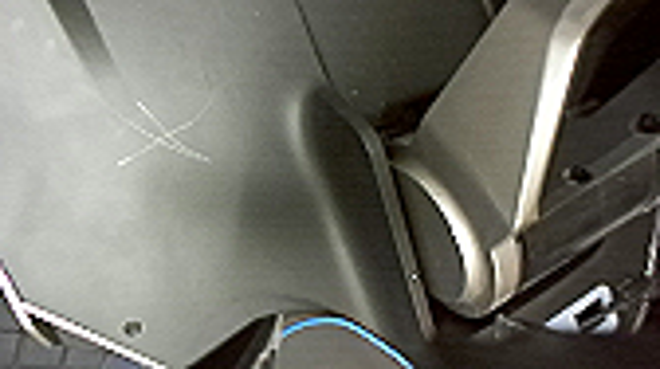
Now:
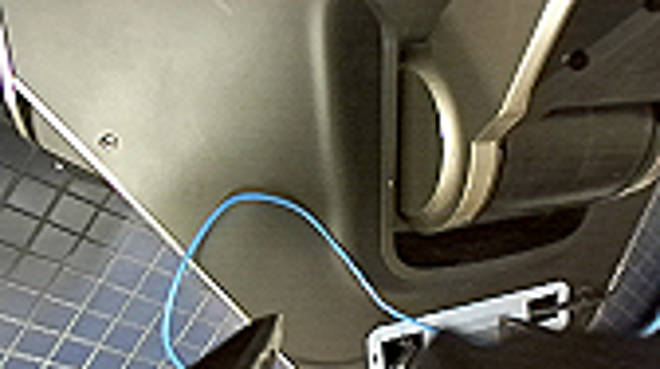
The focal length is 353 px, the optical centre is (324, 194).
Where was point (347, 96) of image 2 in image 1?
[346, 200]
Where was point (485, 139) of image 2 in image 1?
[502, 243]
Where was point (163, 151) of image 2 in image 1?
[186, 315]
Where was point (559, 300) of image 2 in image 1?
[604, 303]
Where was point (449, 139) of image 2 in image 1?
[466, 241]
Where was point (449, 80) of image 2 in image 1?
[450, 186]
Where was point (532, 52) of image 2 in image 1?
[531, 166]
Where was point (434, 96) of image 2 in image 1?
[438, 204]
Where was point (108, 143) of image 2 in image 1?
[133, 331]
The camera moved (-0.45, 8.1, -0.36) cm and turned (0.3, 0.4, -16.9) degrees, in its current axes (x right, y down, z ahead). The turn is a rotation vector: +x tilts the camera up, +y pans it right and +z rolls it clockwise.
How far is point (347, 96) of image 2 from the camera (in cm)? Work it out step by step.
In image 1: (346, 200)
Lens distortion: small
Without the rotation = (346, 200) rotated by (-0.3, -0.4, 16.9) degrees = (341, 208)
Parallax in y = 208 - 96 = 112 px
Pixels from centre = 208 - 194 = 14 px
Depth = (focal length · move down - pixels from centre · move ahead) / parallax = (353 · 8.1 - 14 · (-0.36)) / 112 = (2859.3 - (-5.04)) / 112 = 2864.34 / 112 = 25.6 cm
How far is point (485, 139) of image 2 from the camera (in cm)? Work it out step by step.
In image 1: (502, 243)
Lens distortion: small
Without the rotation = (502, 243) rotated by (-0.3, -0.4, 16.9) degrees = (477, 294)
Parallax in y = 294 - 139 = 155 px
Pixels from centre = 294 - 194 = 100 px
Depth = (focal length · move down - pixels from centre · move ahead) / parallax = (353 · 8.1 - 100 · (-0.36)) / 155 = (2859.3 - (-36)) / 155 = 2895.3 / 155 = 18.7 cm
